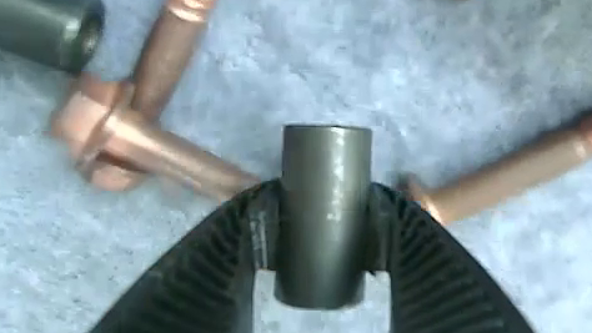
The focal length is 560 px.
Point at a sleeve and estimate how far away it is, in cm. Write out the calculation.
Pixel: (325, 160)
Edge pixels: (318, 309), (329, 125)
Size in pixels = √((329 − 318)² + (309 − 125)²) = 184 px
Physical size ≈ 3.7 cm
Distance from the camera = focal length × physical size ÷ size in pixels = 560 × 3.7 ÷ 184 = 11.3 cm
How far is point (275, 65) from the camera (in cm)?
12.8
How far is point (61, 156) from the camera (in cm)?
13.9
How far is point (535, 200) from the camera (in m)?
0.142
